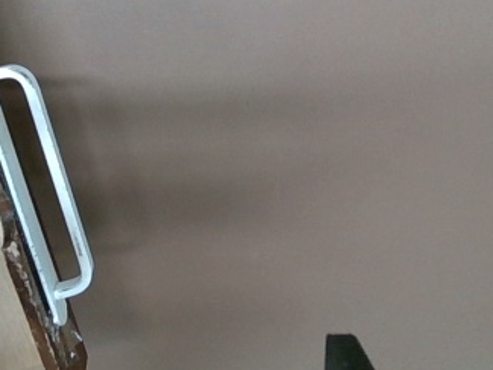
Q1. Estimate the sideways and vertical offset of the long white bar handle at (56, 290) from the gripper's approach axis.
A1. left by 7.4 centimetres, then down by 9.1 centimetres

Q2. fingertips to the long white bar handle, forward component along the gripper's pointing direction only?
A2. 20.7 centimetres

